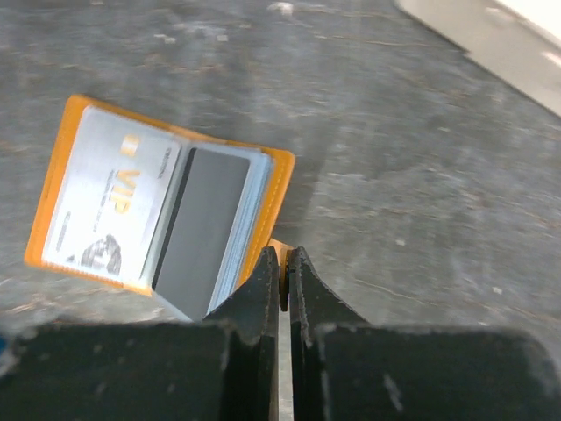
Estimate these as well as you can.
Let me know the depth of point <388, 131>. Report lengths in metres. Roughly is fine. 0.23 metres
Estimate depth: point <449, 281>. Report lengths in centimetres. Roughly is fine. 24 centimetres
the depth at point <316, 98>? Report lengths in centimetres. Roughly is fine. 23 centimetres
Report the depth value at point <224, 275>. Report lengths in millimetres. 170 millimetres
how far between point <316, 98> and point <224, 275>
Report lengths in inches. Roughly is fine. 5 inches
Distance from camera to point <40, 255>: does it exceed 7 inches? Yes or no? yes
